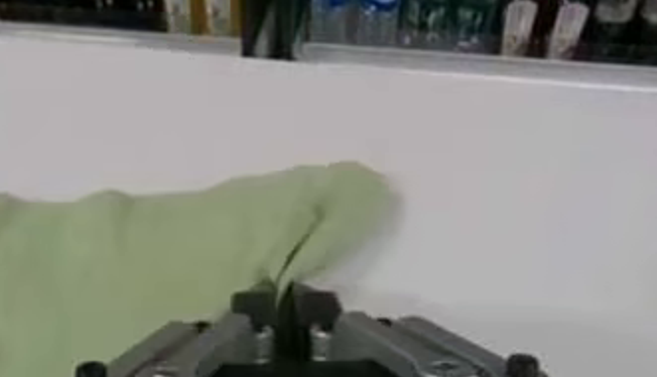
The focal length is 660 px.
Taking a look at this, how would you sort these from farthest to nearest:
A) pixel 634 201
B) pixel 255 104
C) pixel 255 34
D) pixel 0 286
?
pixel 255 34 > pixel 255 104 > pixel 634 201 > pixel 0 286

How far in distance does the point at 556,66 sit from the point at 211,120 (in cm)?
86.7

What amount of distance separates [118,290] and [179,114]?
9.9cm

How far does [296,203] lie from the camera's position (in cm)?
25.7

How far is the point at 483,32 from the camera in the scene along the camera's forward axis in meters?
1.06

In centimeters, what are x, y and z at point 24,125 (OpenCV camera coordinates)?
(-13.8, -2.8, 28.6)

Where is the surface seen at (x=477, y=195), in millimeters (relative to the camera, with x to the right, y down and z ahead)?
(58, 2, 267)

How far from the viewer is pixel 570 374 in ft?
0.69

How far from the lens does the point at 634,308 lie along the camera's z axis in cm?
23.2

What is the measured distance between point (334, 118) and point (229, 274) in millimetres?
96

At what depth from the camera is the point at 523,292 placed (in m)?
0.23

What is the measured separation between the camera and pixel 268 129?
0.29m

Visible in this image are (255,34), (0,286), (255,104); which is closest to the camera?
(0,286)

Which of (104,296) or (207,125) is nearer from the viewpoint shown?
(104,296)

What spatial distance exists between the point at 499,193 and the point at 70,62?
0.21 metres

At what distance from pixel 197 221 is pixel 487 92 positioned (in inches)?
5.98

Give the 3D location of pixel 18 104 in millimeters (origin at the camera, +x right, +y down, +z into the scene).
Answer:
(-146, -40, 296)

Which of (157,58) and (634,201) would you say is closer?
(634,201)

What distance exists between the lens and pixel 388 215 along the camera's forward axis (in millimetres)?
257

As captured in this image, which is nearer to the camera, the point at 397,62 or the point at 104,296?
the point at 104,296

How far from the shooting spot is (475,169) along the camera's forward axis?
278 mm

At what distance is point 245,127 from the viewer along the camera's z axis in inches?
11.44

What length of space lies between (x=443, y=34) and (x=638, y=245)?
855mm
